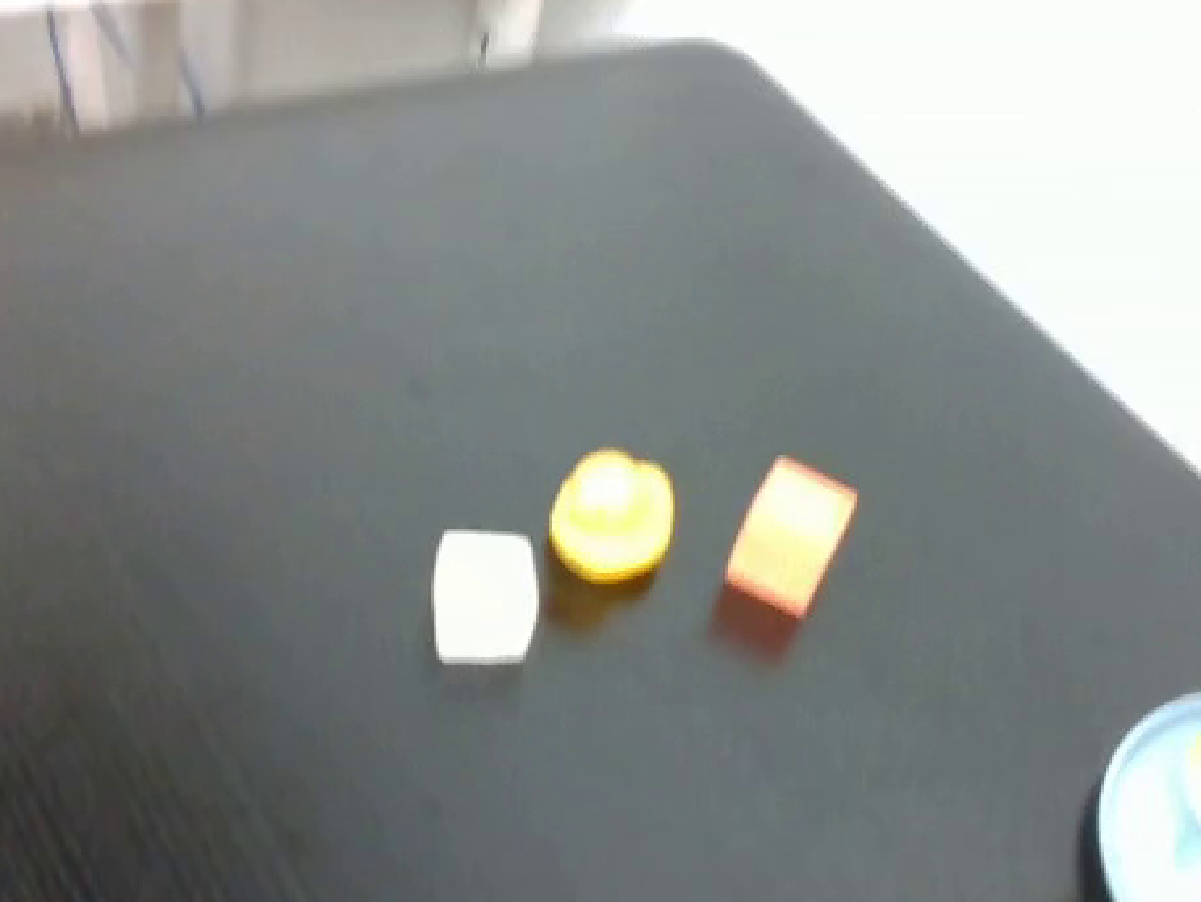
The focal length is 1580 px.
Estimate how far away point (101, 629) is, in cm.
52.4
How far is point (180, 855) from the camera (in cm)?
47.6
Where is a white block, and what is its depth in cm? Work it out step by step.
Position in the image: (484, 569)
Endpoints: (432, 596), (537, 596)
Span in the image = 537 - 432 = 105 px
Physical span ≈ 3.8 cm
Distance from the camera = focal length * physical span / span in the image = 1580 * 3.8 / 105 = 57.2 cm
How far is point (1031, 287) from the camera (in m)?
0.820
